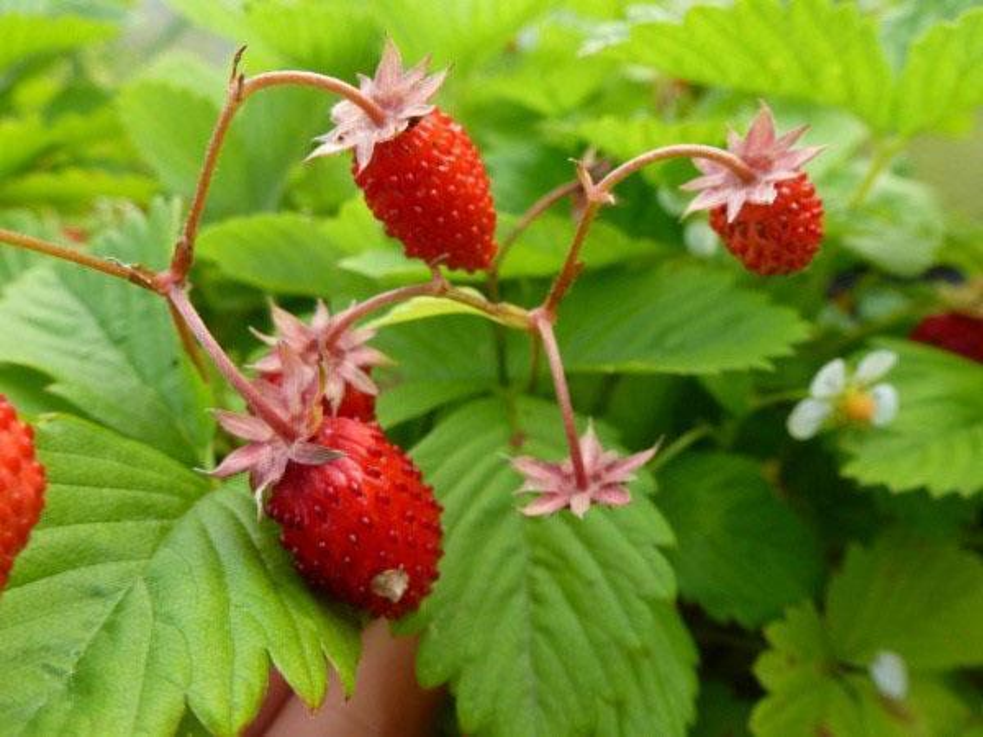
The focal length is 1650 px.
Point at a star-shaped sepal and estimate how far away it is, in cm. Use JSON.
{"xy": [272, 439], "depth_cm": 14.0}
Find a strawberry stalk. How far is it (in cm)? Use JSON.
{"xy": [223, 126], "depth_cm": 13.9}
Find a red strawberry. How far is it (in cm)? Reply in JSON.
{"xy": [418, 167], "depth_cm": 14.6}
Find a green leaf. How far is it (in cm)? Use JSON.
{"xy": [672, 325], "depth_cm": 19.0}
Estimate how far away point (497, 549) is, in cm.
16.2
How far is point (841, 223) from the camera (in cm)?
19.6
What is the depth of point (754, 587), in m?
0.201
